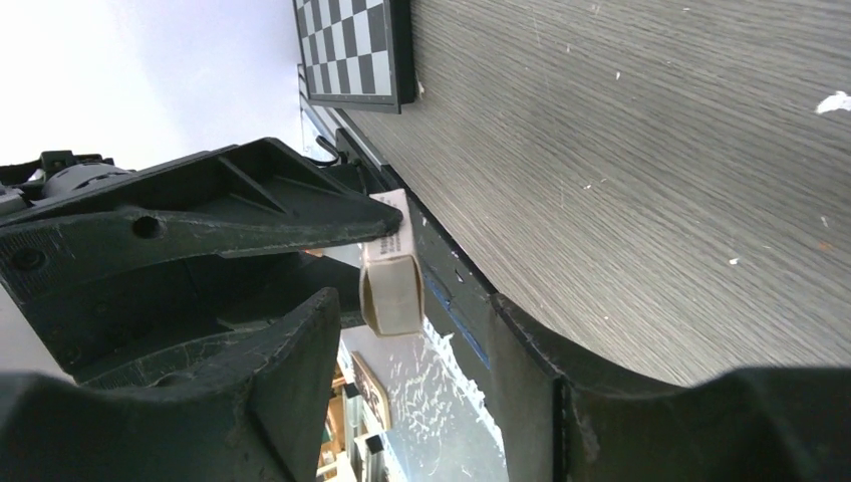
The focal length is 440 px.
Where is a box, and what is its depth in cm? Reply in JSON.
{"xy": [391, 275], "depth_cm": 13.2}
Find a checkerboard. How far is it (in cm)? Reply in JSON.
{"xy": [352, 30], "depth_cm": 41.1}
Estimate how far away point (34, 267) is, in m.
0.13
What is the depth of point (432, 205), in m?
0.40
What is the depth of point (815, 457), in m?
0.03
